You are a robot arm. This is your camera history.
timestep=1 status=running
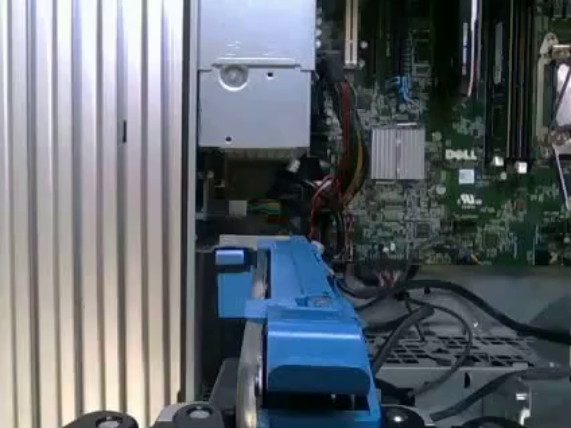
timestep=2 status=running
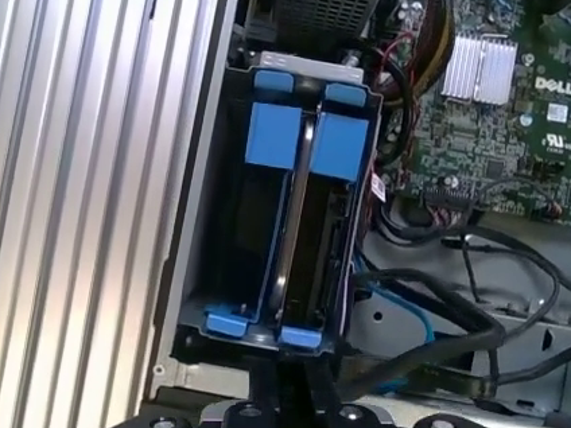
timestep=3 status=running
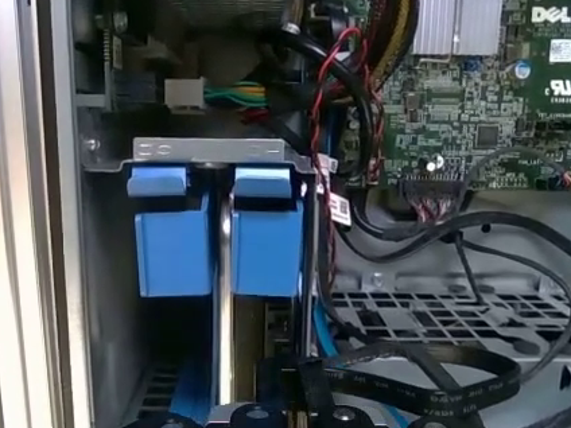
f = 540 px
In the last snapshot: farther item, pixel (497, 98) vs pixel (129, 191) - Pixel (497, 98).
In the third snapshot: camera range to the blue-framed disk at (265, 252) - 16.1 cm.
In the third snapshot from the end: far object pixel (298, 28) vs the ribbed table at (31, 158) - The ribbed table at (31, 158).
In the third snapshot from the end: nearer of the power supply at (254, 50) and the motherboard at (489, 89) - The power supply.
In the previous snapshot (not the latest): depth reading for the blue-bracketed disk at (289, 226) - 23.2 cm.
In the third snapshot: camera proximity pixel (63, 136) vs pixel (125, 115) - Pixel (63, 136).
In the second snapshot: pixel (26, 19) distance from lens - 37.7 cm.
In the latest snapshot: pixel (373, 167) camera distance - 28.5 cm.
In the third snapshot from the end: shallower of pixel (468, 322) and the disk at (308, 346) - The disk at (308, 346).
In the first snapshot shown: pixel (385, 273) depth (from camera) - 45.3 cm.
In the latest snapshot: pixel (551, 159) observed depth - 30.4 cm.
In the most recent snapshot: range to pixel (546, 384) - 23.8 cm.
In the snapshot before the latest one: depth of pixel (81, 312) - 36.9 cm.
